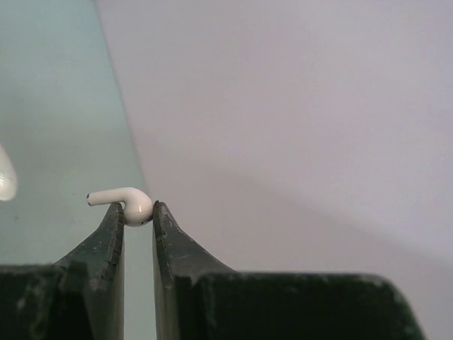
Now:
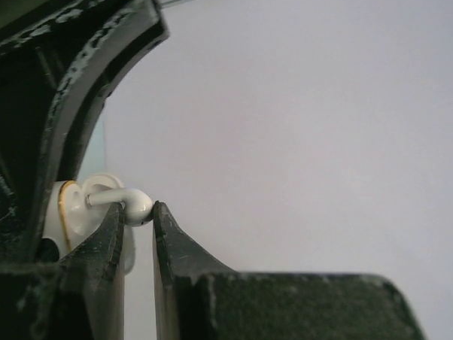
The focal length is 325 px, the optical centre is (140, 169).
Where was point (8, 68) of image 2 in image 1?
moved
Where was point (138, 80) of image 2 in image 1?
[139, 26]
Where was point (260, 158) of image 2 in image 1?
[281, 71]
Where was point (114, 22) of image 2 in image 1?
moved
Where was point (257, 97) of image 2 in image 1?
[265, 2]
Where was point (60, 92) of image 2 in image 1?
moved
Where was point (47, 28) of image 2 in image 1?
moved
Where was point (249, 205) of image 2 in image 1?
[277, 126]
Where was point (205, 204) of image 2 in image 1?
[231, 136]
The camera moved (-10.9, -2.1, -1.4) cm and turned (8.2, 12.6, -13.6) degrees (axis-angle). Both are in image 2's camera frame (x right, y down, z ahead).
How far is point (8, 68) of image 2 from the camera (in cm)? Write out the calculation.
Match in image 1: it moved, so can't triangulate
Estimated depth ≈ 10.7 cm
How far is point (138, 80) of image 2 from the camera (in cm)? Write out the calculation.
Match in image 1: (139, 26)
Lens distortion: small
Without the rotation = (139, 26) rotated by (-8.2, -12.6, 13.6) degrees = (96, 72)
Parallax in x = 96 − 138 = -42 px
Pixels from centre = 96 − 140 = -44 px
Depth = (focal length × move right − pixels from centre × move ahead) ÷ parallax = (325 × (-10.9) − (-44) × (-1.4)) ÷ (-42) = (-3542.5 − 61.6) ÷ (-42) = -3604.1 ÷ (-42) = 85.8 cm
